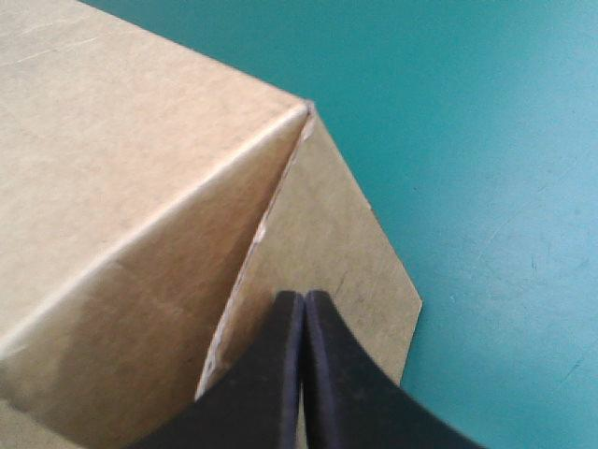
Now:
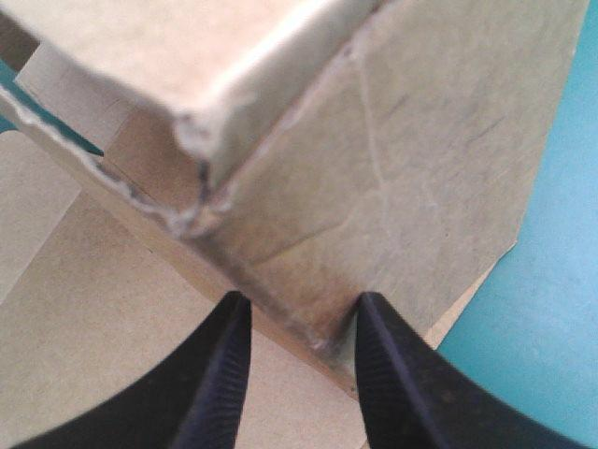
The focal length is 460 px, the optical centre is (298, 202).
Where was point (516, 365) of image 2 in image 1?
[443, 314]
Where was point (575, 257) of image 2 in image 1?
[469, 225]
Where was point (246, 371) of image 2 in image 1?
on the gripper
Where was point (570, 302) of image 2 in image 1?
[472, 258]
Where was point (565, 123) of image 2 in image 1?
[446, 129]
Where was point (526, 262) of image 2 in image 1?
[436, 236]
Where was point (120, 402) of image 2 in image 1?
on the gripper
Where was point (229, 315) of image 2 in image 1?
on the gripper
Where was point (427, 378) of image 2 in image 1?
on the gripper
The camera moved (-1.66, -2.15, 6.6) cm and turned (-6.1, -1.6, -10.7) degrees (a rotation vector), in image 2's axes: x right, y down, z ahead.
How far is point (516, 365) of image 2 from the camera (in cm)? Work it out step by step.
Match in image 1: (443, 314)
Lens distortion: small
With the camera's turn undone = (443, 314) rotated by (6.1, 1.6, 10.7) degrees = (435, 290)
Shift in x = 435 - 516 = -81 px
Pixels from centre = 435 - 298 = 137 px
Depth = (focal length × move right - pixels from centre × move ahead) / shift = (460 × (-1.66) - 137 × 6.6) / (-81) = (-763.6 - 904.2) / (-81) = -1667.8 / (-81) = 20.6 cm
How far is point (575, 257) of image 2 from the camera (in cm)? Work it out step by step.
Match in image 1: (469, 225)
Lens distortion: small
With the camera's turn undone = (469, 225) rotated by (6.1, 1.6, 10.7) degrees = (480, 209)
Shift in x = 480 - 575 = -95 px
Pixels from centre = 480 - 298 = 182 px
Depth = (focal length × move right - pixels from centre × move ahead) / shift = (460 × (-1.66) - 182 × 6.6) / (-95) = (-763.6 - 1201.2) / (-95) = -1964.8 / (-95) = 20.7 cm
